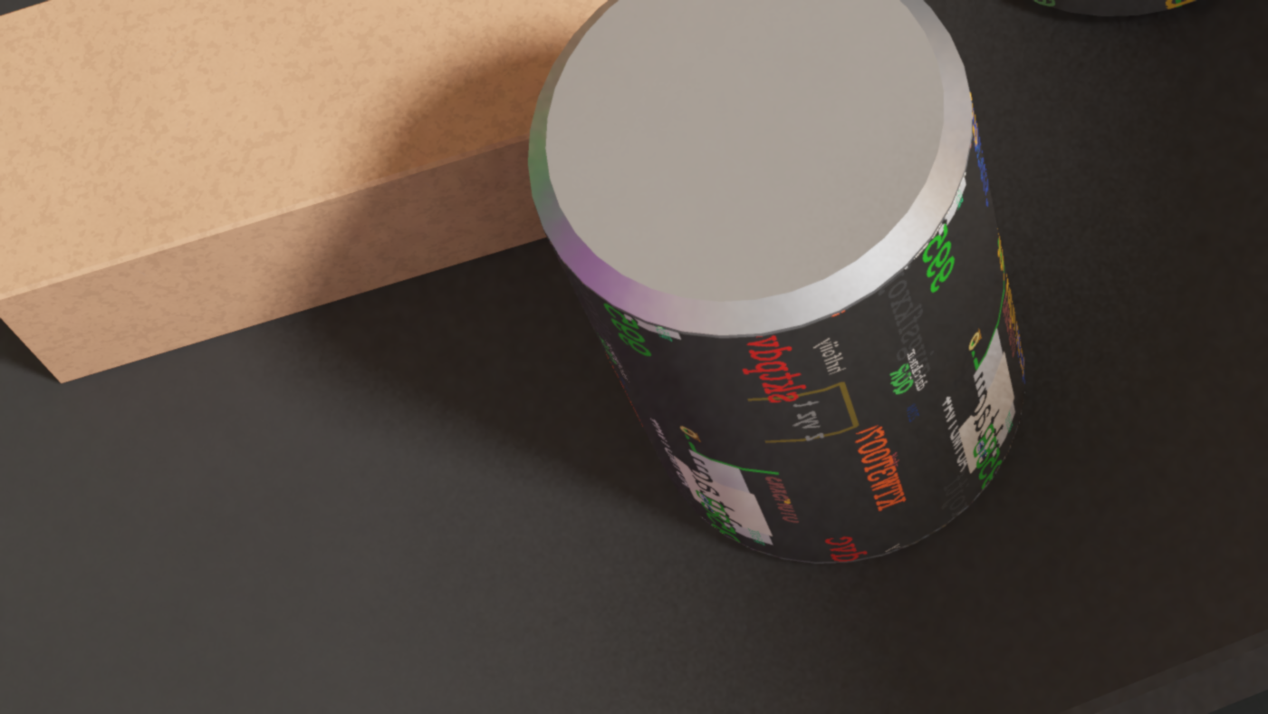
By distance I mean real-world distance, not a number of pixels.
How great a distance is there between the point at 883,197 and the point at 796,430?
2.04 inches

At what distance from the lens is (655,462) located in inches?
22.38

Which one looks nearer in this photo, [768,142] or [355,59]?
[768,142]

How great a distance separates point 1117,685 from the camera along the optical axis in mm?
530

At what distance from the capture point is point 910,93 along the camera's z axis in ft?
1.52

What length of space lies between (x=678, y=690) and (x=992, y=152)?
0.13 metres

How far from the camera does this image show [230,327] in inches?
23.56

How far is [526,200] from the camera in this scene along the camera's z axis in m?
0.58

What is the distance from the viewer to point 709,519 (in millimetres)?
552

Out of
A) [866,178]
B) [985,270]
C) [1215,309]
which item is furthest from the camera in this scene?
[1215,309]

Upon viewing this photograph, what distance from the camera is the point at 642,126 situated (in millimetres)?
472

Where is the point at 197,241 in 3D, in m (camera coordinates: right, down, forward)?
(-0.086, -0.023, 0.566)

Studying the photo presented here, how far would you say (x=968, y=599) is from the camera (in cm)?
54.3

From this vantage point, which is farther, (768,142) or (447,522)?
(447,522)

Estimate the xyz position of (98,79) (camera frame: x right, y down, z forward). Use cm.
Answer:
(-10.9, -5.7, 58.6)

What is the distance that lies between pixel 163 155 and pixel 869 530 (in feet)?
0.53

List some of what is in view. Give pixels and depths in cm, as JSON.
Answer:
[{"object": "can", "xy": [788, 261], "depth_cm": 45.6}]

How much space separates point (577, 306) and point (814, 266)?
0.14 m
